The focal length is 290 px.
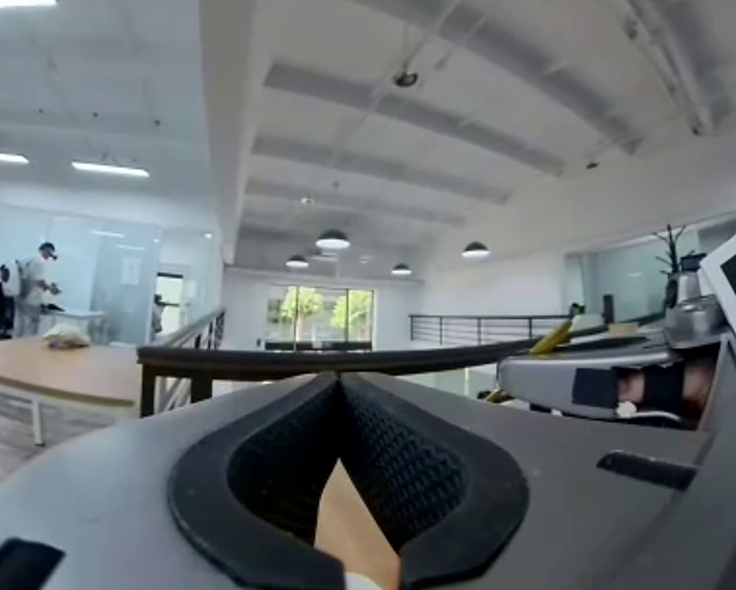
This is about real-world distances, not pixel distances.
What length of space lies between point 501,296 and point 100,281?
767.1 centimetres

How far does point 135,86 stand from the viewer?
237.7 cm

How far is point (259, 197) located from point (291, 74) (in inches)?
121.50

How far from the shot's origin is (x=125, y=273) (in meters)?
3.950

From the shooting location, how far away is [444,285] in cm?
702.6

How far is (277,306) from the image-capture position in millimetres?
5892

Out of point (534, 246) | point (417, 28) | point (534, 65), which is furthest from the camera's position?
point (534, 246)

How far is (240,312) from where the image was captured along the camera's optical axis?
228.02 inches

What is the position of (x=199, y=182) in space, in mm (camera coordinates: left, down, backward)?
(3097, -1999, -4576)

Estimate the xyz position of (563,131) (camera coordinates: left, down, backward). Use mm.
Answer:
(-3142, -2361, -3751)

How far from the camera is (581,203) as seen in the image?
4.983 meters

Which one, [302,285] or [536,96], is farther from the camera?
[302,285]

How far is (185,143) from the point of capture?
3.763 metres

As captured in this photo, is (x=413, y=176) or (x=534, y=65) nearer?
(x=534, y=65)

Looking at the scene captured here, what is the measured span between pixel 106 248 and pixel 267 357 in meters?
5.124

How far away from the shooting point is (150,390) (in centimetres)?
66.1

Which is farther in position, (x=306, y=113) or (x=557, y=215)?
(x=557, y=215)

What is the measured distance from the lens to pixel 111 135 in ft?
10.590

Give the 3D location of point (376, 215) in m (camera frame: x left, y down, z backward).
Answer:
(-0.221, -1.784, -6.460)

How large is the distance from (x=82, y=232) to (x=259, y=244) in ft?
11.308

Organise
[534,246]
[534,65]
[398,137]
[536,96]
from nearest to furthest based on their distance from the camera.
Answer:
[534,65], [536,96], [398,137], [534,246]

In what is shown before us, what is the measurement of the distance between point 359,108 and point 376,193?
2755mm

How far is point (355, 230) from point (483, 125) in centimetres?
360.0
